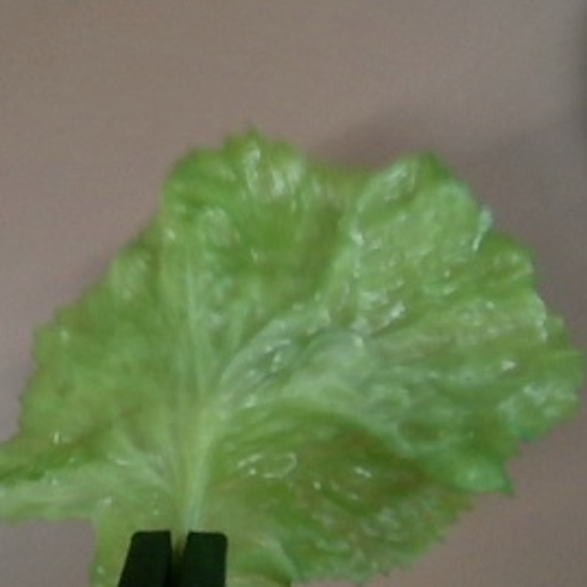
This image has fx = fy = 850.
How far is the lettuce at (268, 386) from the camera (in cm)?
19.2
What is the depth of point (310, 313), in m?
0.181
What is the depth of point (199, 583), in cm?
14.2
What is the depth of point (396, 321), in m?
0.182
